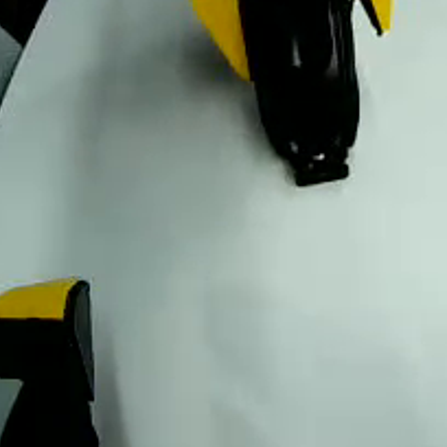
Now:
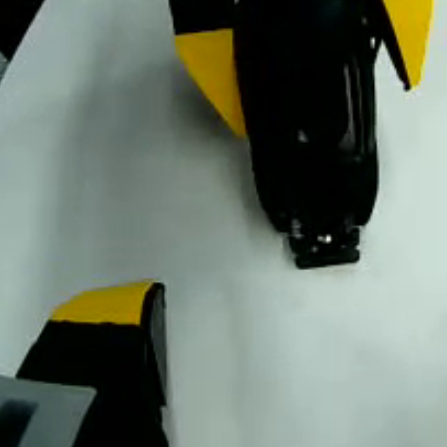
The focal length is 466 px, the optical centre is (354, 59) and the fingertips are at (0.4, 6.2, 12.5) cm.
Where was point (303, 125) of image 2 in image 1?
[297, 48]
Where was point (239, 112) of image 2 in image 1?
[243, 52]
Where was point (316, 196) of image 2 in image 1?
[309, 117]
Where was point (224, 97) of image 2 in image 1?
[231, 41]
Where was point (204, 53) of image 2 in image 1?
[214, 5]
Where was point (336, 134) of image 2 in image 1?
[323, 64]
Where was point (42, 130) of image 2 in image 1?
[61, 106]
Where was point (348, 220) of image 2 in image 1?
[337, 140]
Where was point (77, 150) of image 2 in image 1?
[96, 117]
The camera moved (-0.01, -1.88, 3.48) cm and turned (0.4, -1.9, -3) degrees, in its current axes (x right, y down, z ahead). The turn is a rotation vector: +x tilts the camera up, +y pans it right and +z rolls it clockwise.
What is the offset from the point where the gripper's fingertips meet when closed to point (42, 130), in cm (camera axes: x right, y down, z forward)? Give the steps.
Same point in image 1: (61, 106)
Lens distortion: too large to triangulate
Estimated depth ≈ 21.2 cm
Right of the camera ≈ -17.0 cm
Down from the camera ≈ 3.9 cm
From the fingertips = (right, down, depth) − fingertips = (-17.0, 3.9, 21.2) − (0.4, 6.2, 12.5) = (-17.4, -2.3, 8.7) cm
Is that point where the fingertips would close? no
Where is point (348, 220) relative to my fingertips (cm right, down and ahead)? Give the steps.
Same point in image 1: (337, 140)
Lens distortion: small
Corrected for the turn = (337, 140) rotated by (-0.4, 1.9, 3) degrees = (348, 143)
Disparity in y = 143 − 220 = -77 px
Pixels from centre = 143 − 59 = 84 px
Depth = (focal length × move down − pixels from centre × move ahead) / disparity = (466 × (-1.88) − 84 × 3.48) / (-77) = (-876.08 − 292.32) / (-77) = -1168.4 / (-77) = 15.2 cm
Right of the camera ≈ -0.2 cm
Down from the camera ≈ 5.5 cm
From the fingertips = (right, down, depth) − fingertips = (-0.2, 5.5, 15.2) − (0.4, 6.2, 12.5) = (-0.6, -0.7, 2.7) cm
Is that point where the fingertips would close? no
